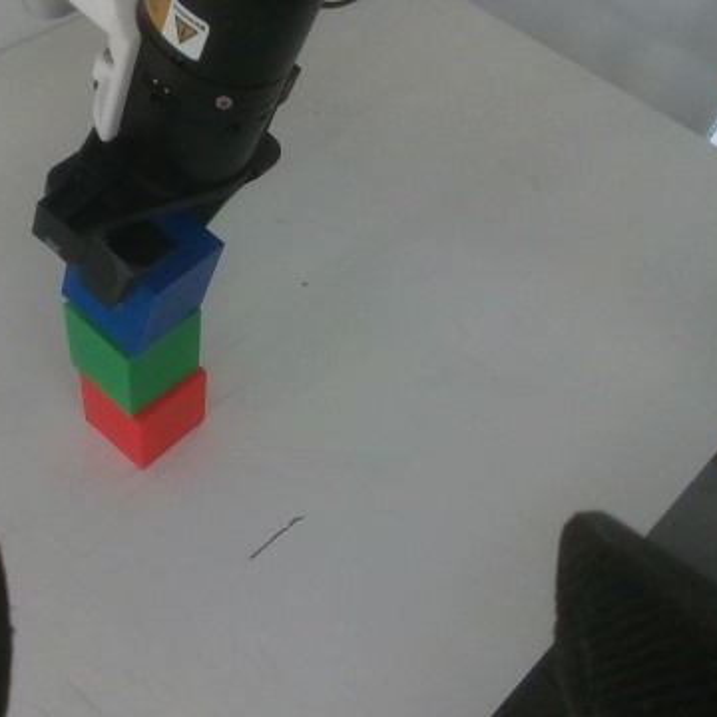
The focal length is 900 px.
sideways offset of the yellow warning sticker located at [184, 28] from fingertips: left 0.027 m
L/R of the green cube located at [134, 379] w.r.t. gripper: left
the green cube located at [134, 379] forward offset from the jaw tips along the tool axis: 0.323 m
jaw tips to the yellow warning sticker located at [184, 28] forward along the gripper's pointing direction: 0.198 m
